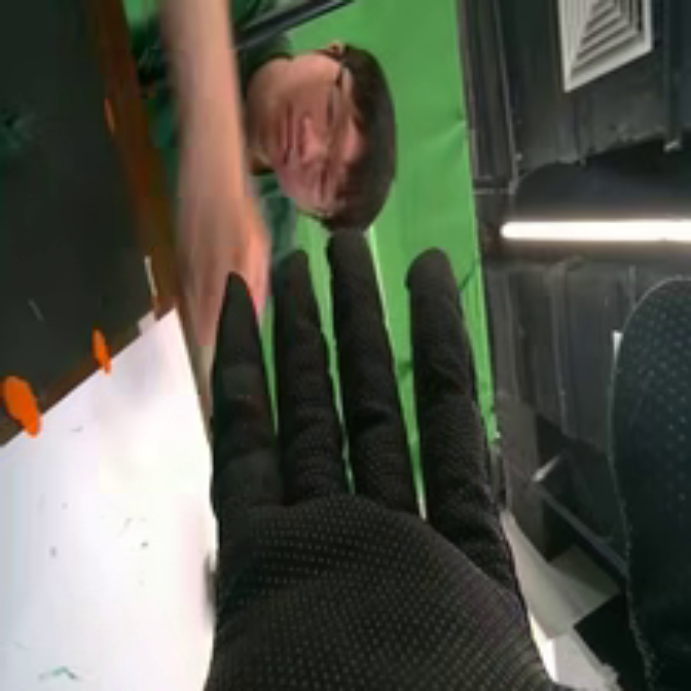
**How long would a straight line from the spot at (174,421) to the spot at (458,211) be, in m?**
Roughly 1.06 metres.

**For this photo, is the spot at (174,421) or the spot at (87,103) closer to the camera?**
The spot at (87,103).

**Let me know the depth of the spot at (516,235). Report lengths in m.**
Roughly 1.69 metres.

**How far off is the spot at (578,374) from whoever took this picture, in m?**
Roughly 1.56 metres.

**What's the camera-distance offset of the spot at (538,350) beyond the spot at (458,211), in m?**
Roughly 0.52 metres.

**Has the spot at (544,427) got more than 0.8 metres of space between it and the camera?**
Yes.

